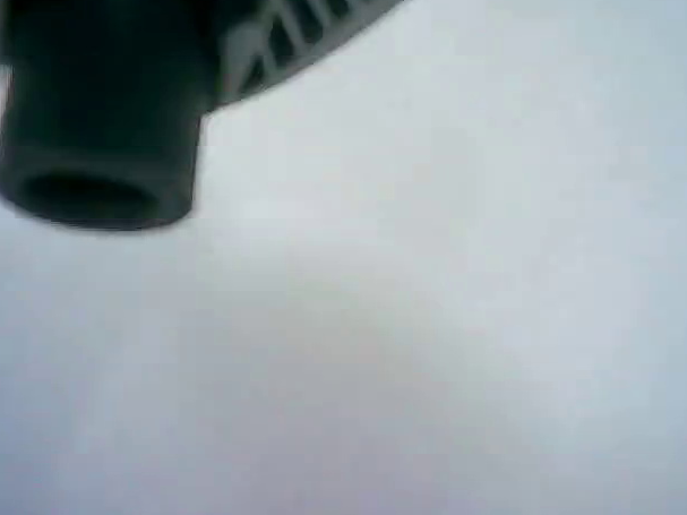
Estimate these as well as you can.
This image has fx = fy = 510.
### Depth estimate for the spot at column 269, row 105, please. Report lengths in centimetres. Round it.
The depth is 16 centimetres.

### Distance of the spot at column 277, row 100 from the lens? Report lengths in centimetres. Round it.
15 centimetres.

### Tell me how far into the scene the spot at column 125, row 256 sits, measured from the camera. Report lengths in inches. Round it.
The depth is 7 inches.

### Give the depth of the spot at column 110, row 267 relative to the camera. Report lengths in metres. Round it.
That's 0.17 metres.

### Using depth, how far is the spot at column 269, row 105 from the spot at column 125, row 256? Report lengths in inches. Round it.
Around 3 inches.

